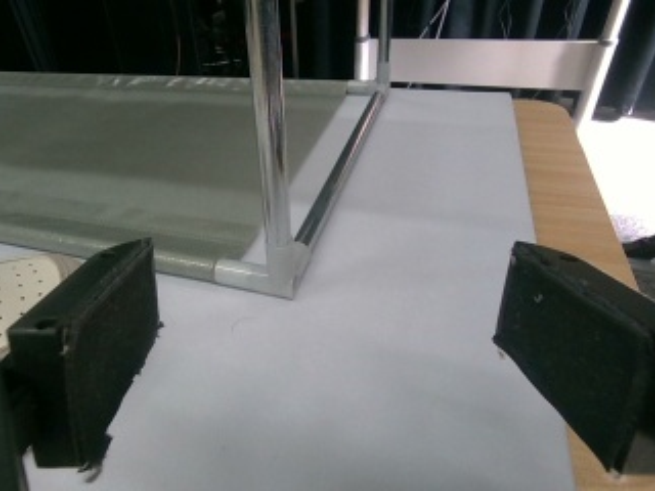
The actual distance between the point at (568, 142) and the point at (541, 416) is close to 27 centimeters.
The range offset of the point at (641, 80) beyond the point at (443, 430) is 151 centimeters.
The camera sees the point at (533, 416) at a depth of 15 centimeters.
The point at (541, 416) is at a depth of 15 centimeters.
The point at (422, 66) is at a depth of 146 centimeters.
